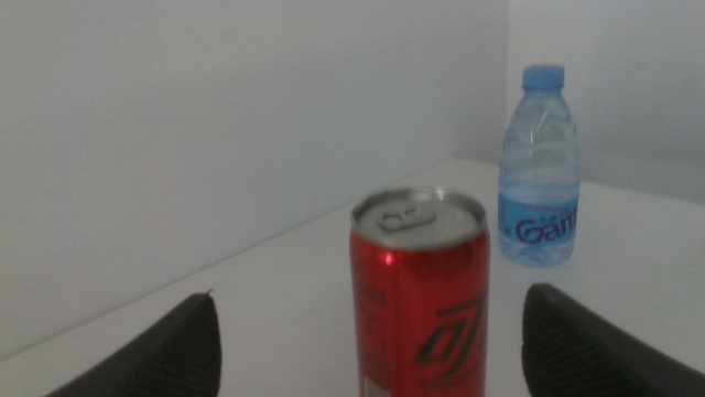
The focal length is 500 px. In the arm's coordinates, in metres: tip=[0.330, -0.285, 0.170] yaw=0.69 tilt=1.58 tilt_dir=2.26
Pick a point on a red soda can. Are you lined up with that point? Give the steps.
Red soda can: at (420, 294)
Where the gripper would land if lowered vertically: below the image
Gap right in the image: about 0.022 m
Gap up in the image: about 0.084 m
Image right, in the arm's axes = (cos(yaw), sin(yaw)) = (cos(0.69), sin(0.69)) = (0.771, 0.637)
Image up, in the arm's axes = (-sin(yaw), cos(yaw)) = (-0.637, 0.771)
Move = gap right * image right + gap up * image up = 0.022 * (0.771, 0.637) + 0.084 * (-0.637, 0.771) = (-0.037, 0.079) m
New position = tip + move = (0.330, -0.285) + (-0.037, 0.079) = (0.293, -0.206) m
Length of the move = sqrt((-0.037)^2 + 0.079^2) = 0.087 m
Lined up (within 0.02 m)? 0.087 >= 0.02, so no
